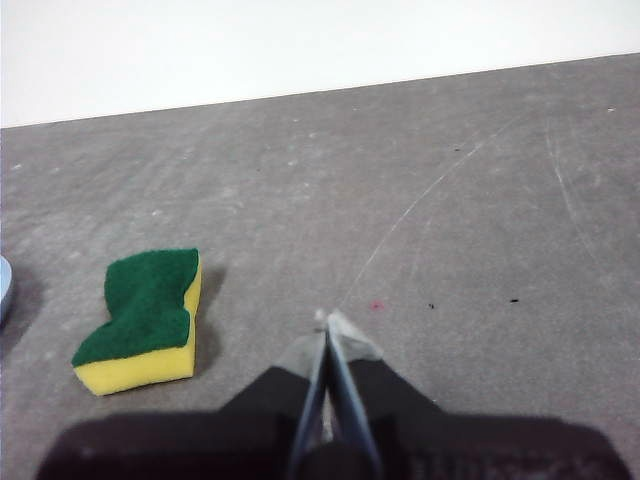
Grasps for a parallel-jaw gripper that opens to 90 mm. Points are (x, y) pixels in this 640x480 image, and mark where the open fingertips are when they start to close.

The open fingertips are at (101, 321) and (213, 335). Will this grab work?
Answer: Yes

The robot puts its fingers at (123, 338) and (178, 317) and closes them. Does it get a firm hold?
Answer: No

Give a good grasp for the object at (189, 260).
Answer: [[100, 319], [214, 328]]

